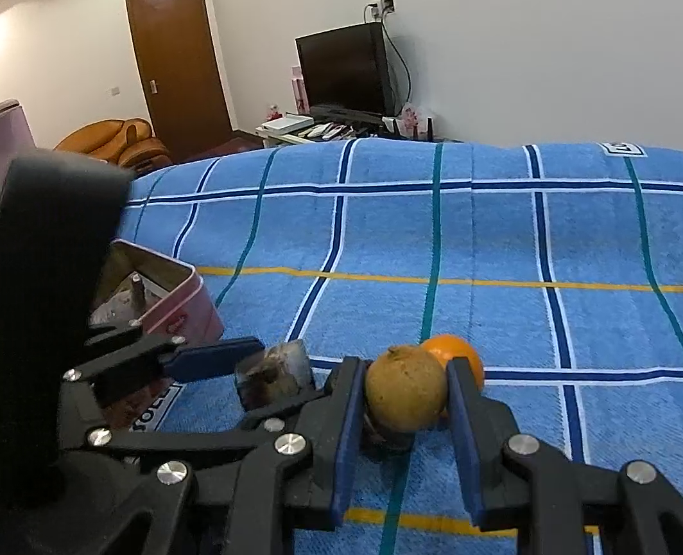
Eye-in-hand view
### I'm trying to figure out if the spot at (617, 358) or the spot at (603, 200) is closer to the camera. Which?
spot at (617, 358)

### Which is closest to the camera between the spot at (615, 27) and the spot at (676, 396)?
spot at (676, 396)

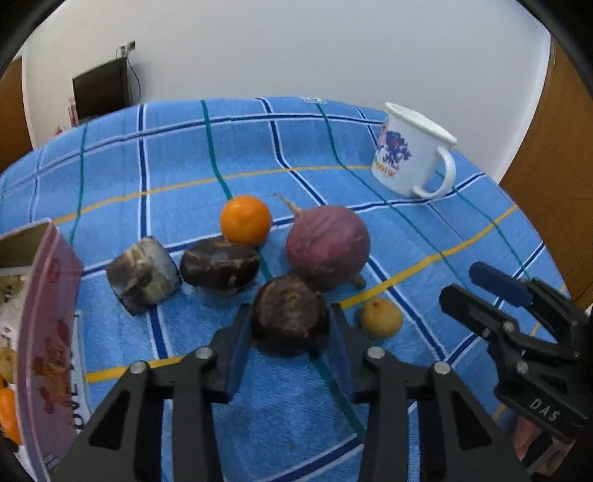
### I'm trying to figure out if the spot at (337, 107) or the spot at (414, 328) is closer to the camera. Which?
spot at (414, 328)

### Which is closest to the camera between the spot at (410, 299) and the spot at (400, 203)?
spot at (410, 299)

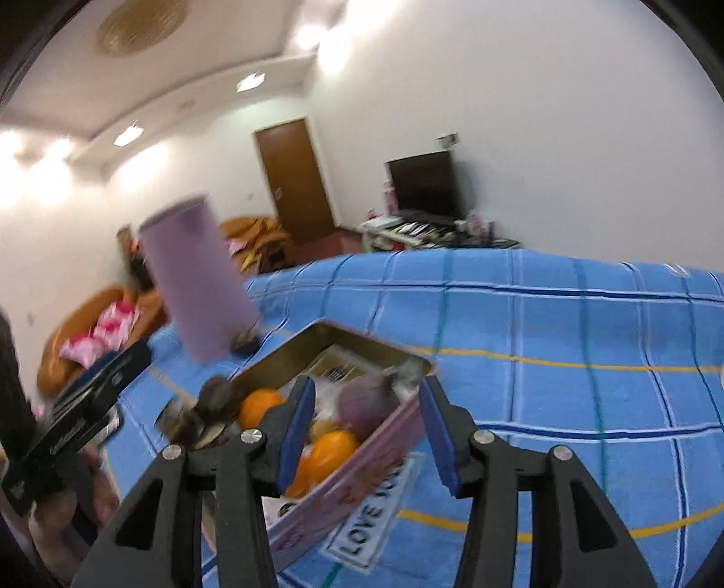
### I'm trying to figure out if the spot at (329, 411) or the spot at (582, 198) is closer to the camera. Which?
spot at (329, 411)

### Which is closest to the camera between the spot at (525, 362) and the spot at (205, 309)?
spot at (525, 362)

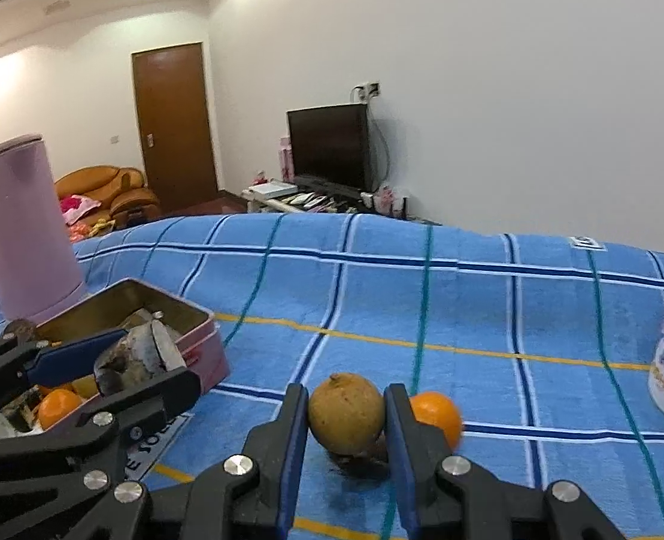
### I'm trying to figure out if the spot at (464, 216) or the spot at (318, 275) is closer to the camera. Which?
spot at (318, 275)

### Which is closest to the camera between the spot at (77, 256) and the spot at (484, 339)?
spot at (484, 339)

